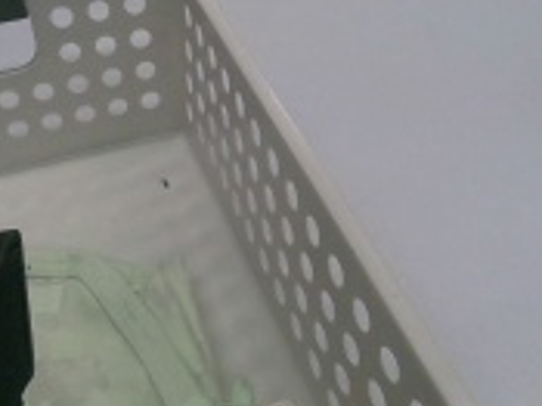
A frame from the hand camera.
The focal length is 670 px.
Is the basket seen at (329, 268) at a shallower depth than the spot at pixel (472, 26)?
Yes

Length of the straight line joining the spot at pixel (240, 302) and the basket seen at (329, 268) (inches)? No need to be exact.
That's roughly 3 in.

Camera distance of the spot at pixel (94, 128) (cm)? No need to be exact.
Estimated at 30 cm.

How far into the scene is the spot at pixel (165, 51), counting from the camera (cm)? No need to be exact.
About 29 cm.

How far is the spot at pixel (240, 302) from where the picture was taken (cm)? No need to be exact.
I'd say 25 cm.

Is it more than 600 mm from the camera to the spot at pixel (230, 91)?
No

